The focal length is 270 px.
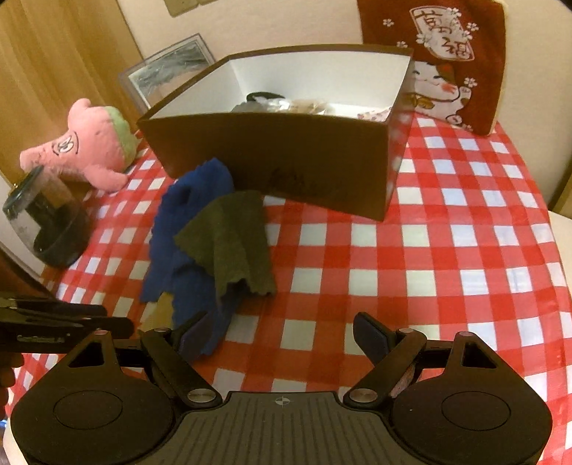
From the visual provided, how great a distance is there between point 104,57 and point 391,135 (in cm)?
68.3

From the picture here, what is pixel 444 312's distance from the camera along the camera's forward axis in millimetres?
203

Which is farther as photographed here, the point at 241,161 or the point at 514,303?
the point at 241,161

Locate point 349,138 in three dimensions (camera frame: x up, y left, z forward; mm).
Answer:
(77, -52, 214)

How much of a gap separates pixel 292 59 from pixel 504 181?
1.241 feet

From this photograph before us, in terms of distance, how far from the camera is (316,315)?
9.17 inches

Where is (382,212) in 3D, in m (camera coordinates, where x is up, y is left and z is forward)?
(0.021, -0.098, 0.267)

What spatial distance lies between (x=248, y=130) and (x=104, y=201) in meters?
0.357

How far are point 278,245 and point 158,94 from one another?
0.487 meters

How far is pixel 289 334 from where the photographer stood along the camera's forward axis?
22.6 centimetres

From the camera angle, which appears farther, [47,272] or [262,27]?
[262,27]

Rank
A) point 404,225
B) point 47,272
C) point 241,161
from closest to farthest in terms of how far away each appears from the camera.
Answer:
point 404,225
point 241,161
point 47,272

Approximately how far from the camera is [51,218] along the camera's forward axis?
1.006 feet

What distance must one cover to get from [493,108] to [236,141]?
14.00 inches

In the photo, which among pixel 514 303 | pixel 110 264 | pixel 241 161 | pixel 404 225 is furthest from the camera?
pixel 110 264

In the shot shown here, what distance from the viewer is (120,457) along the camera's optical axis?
3.0 centimetres

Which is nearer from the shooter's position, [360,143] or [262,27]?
[360,143]

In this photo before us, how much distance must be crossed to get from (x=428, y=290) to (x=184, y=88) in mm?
447

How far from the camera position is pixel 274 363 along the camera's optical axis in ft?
0.694

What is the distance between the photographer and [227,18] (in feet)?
1.633

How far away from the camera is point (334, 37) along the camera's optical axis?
503 millimetres

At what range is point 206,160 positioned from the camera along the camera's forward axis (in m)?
0.335

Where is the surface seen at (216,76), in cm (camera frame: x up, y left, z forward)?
(29.0, 12.5, 44.2)
